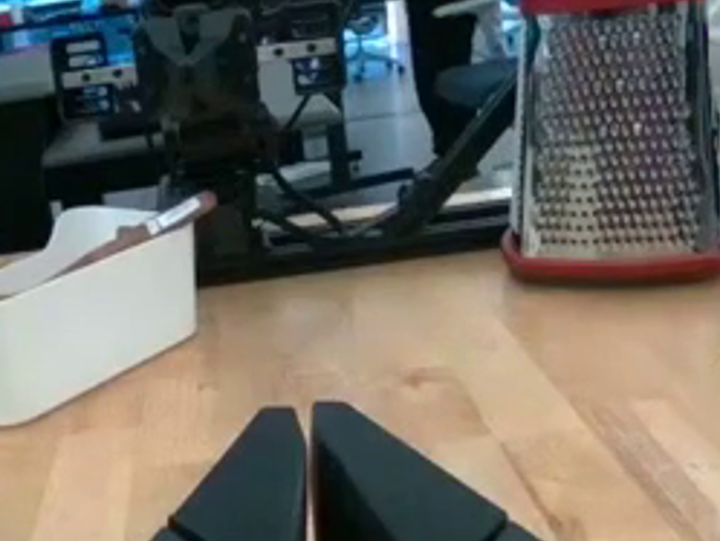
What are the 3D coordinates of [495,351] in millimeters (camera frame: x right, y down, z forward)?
(80, 49, 592)

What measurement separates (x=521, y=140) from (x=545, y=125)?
0.022 m

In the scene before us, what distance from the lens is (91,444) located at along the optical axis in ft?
1.693

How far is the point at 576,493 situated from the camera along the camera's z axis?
1.448ft

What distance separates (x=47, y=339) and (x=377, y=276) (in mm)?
279

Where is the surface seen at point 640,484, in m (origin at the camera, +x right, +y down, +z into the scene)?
(0.123, 0.096, 0.444)

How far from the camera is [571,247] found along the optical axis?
684mm

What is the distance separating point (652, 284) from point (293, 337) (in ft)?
0.808

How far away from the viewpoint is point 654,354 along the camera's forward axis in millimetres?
571

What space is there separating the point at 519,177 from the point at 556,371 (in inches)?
7.34

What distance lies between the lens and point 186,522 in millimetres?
74

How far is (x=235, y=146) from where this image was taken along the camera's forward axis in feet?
2.388

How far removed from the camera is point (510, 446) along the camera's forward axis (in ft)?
1.589

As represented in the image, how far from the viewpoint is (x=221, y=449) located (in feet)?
1.639

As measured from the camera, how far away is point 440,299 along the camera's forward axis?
685 mm

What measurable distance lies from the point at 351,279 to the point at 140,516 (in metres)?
0.335

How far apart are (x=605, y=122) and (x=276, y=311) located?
0.851ft

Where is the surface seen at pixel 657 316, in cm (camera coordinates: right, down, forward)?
(18.2, 2.9, 62.0)
